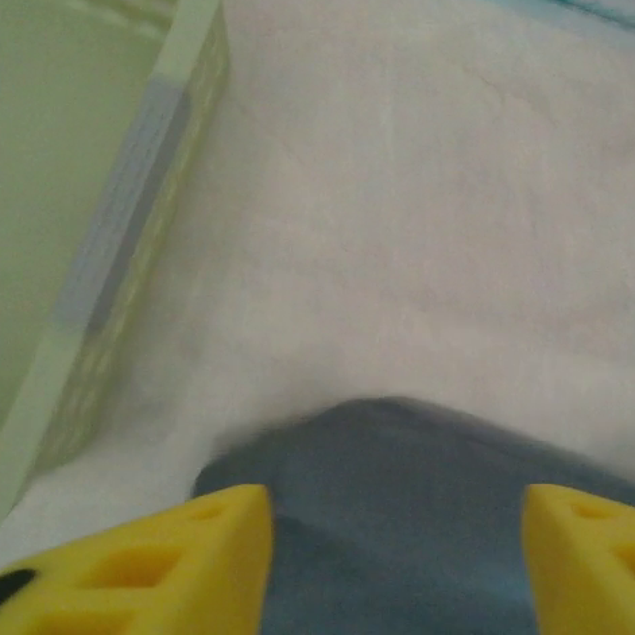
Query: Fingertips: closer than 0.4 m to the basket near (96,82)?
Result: Yes.
